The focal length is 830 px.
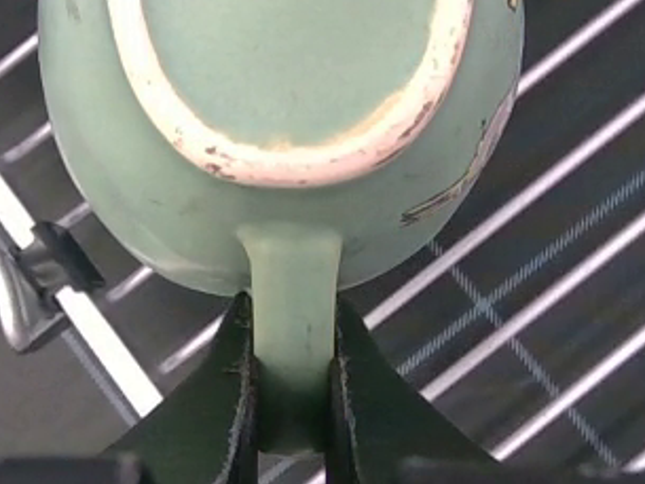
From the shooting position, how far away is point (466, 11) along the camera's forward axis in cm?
10.2

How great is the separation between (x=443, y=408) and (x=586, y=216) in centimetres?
7.4

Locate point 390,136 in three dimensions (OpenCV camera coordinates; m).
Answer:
(0.008, -0.013, 0.101)

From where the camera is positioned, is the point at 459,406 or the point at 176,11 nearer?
the point at 176,11

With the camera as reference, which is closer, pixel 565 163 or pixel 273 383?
pixel 273 383

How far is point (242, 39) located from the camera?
0.10 m

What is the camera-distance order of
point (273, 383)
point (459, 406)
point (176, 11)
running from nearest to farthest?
point (176, 11) → point (273, 383) → point (459, 406)

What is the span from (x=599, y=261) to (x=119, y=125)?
7.24 inches

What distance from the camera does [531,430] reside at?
25.2 centimetres

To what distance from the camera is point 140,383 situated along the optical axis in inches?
7.54

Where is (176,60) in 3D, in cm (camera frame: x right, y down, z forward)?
(-1.7, -2.2, 9.9)

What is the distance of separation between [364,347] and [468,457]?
0.04m

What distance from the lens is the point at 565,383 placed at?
9.97 inches

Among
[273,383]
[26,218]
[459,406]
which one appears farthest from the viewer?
[459,406]

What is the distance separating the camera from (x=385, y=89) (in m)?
0.10

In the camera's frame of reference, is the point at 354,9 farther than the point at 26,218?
No

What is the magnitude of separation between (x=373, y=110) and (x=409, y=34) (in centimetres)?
1.0

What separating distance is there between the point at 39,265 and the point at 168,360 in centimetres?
7.7

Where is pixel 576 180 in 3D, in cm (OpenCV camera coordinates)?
(7.9, -1.9, 25.9)

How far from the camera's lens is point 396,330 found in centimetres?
25.7

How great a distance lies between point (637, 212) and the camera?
0.26 meters

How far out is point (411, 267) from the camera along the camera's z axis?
259 millimetres

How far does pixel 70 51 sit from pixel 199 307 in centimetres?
15.4
